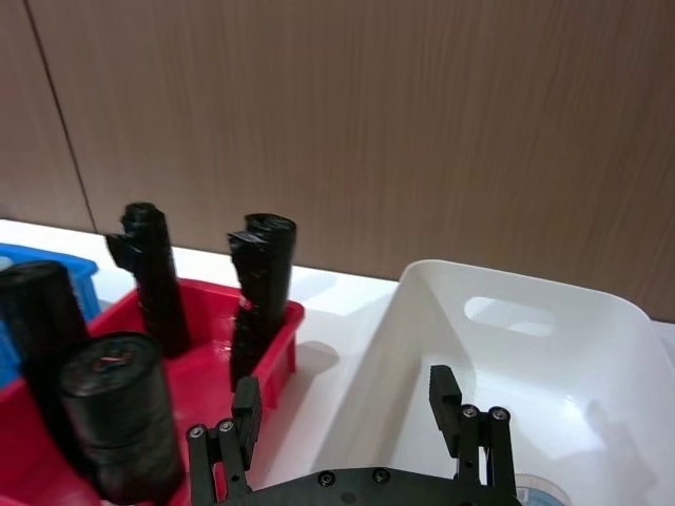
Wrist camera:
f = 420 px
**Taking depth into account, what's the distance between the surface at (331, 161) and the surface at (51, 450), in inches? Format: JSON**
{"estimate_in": 15.8}

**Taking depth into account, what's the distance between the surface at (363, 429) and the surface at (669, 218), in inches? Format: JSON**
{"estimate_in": 16.2}

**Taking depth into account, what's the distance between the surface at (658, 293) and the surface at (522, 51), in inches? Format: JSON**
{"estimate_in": 13.0}

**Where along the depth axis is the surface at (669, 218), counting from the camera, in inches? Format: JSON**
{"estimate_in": 17.7}

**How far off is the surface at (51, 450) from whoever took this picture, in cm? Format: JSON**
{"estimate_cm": 33.1}

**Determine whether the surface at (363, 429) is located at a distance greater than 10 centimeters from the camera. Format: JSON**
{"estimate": true}

